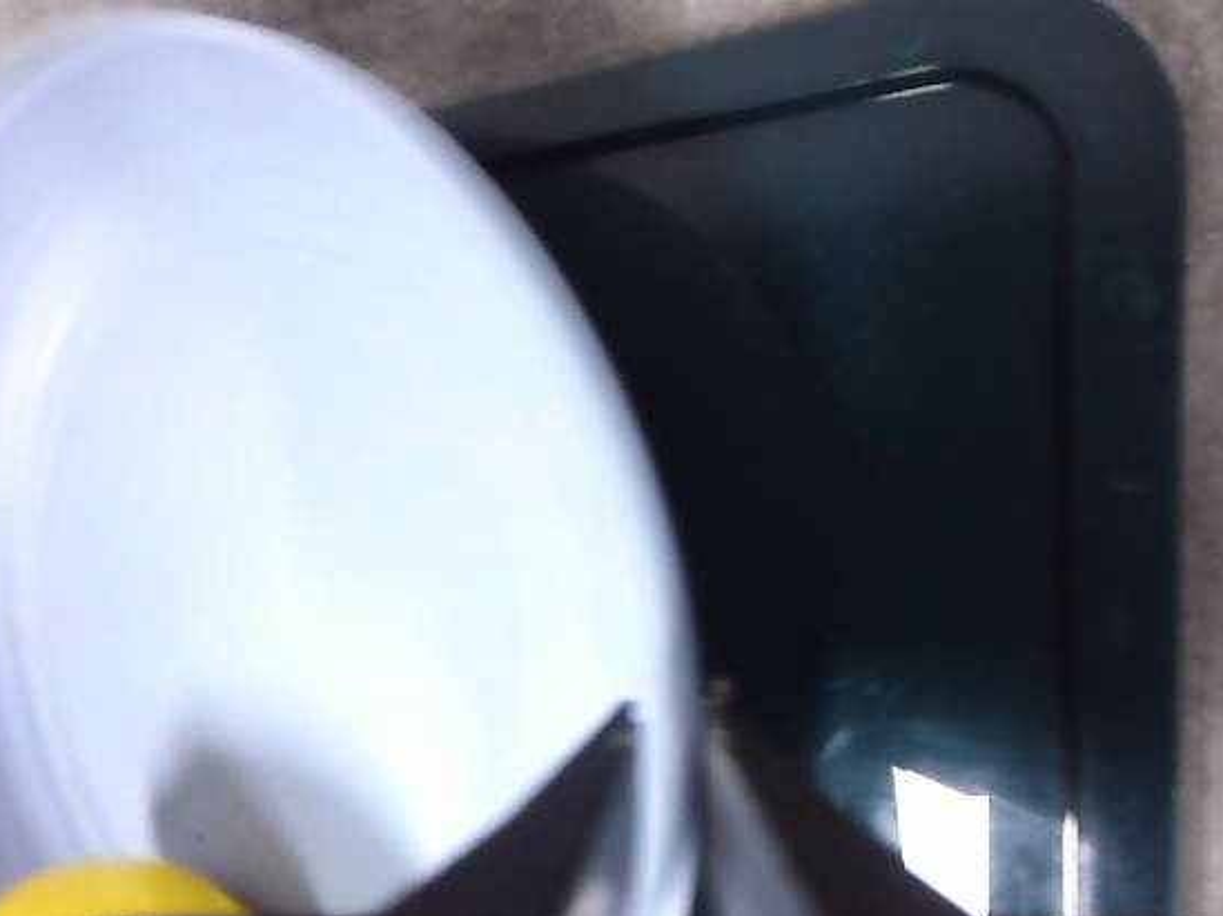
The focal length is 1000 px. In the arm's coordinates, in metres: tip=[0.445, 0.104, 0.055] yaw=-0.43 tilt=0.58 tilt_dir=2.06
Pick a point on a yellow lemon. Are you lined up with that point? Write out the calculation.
Yellow lemon: at (76, 914)
Going straight down, the gripper lands at: (706, 759)
Offset right in the image ≈ -0.098 m
Offset up in the image ≈ -0.033 m
Image right, in the arm's axes = (cos(yaw), sin(yaw)) = (cos(-0.43), sin(-0.43)) = (0.909, -0.417)
Image up, in the arm's axes = (-sin(yaw), cos(yaw)) = (0.417, 0.909)
Move = offset right × image right + offset up × image up = -0.098 × (0.909, -0.417) + (-0.033) × (0.417, 0.909) = (-0.103, 0.011) m
New position = tip + move = (0.445, 0.104) + (-0.103, 0.011) = (0.342, 0.115) m
Length of the move = √((-0.103)² + 0.011²) = 0.104 m
Lined up (within 0.02 m)? 0.104 ≥ 0.02, so no
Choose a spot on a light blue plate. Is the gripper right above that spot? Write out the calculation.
Light blue plate: at (279, 446)
Going straight down, the gripper lands at: (706, 759)
Offset right in the image ≈ -0.095 m
Offset up in the image ≈ 0.041 m
Image right, in the arm's axes = (cos(yaw), sin(yaw)) = (cos(-0.43), sin(-0.43)) = (0.909, -0.417)
Image up, in the arm's axes = (-sin(yaw), cos(yaw)) = (0.417, 0.909)
Move = offset right × image right + offset up × image up = -0.095 × (0.909, -0.417) + 0.041 × (0.417, 0.909) = (-0.069, 0.077) m
New position = tip + move = (0.445, 0.104) + (-0.069, 0.077) = (0.376, 0.181) m
Length of the move = √((-0.069)² + 0.077²) = 0.103 m
Lined up (within 0.02 m)? 0.103 ≥ 0.02, so no
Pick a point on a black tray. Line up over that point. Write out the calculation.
Black tray: at (945, 446)
Going straight down, the gripper lands at: (706, 759)
Offset right in the image ≈ 0.025 m
Offset up in the image ≈ 0.041 m
Image right, in the arm's axes = (cos(yaw), sin(yaw)) = (cos(-0.43), sin(-0.43)) = (0.909, -0.417)
Image up, in the arm's axes = (-sin(yaw), cos(yaw)) = (0.417, 0.909)
Move = offset right × image right + offset up × image up = 0.025 × (0.909, -0.417) + 0.041 × (0.417, 0.909) = (0.040, 0.027) m
New position = tip + move = (0.445, 0.104) + (0.040, 0.027) = (0.485, 0.131) m
Length of the move = √(0.040² + 0.027²) = 0.048 m
Lined up before moving (within 0.02 m)? 0.048 ≥ 0.02, so no
